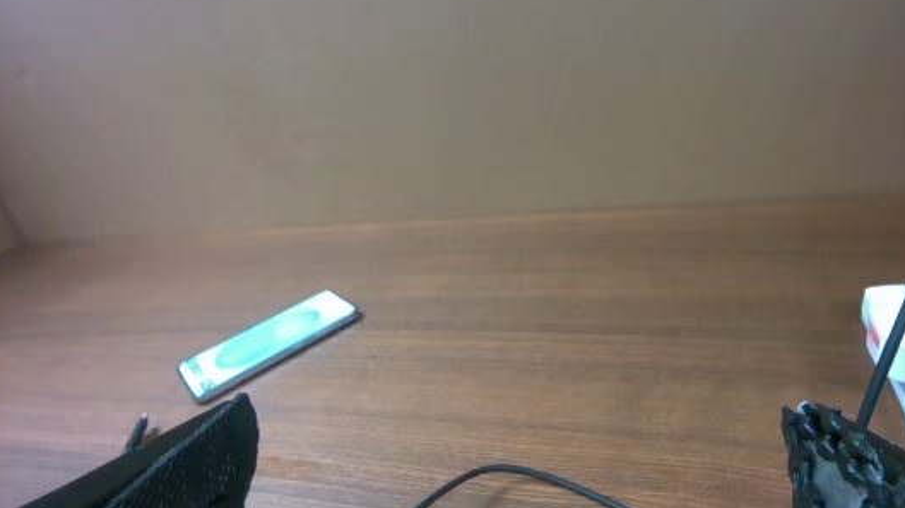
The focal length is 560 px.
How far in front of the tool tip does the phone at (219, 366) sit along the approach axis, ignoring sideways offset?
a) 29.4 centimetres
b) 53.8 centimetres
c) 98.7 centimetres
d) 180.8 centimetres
a
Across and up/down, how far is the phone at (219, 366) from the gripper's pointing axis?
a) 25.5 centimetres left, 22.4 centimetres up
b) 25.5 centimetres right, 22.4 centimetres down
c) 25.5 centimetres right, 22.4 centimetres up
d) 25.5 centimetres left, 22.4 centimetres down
d
